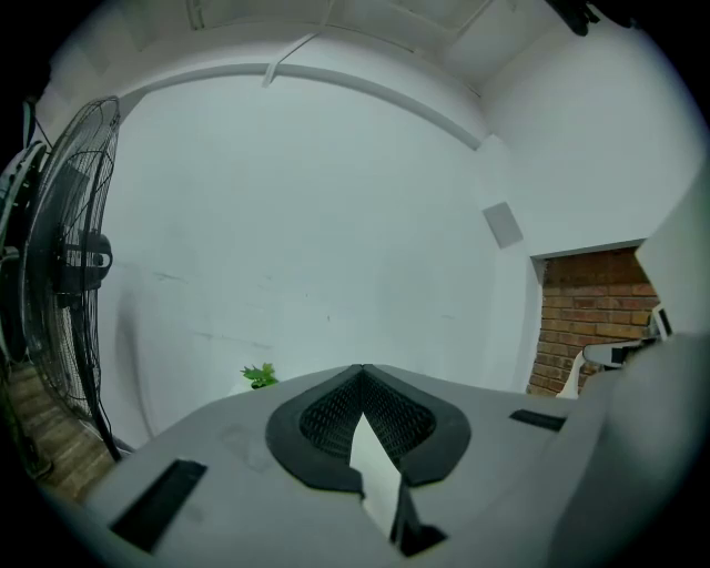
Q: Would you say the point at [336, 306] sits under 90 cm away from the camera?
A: yes
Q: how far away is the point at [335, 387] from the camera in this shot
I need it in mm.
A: 80 mm
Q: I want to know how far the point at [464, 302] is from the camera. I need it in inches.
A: 25.0 in
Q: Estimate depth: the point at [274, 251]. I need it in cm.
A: 44.6 cm
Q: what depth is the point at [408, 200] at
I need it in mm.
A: 576 mm
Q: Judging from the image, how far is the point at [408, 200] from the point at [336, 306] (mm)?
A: 469 mm
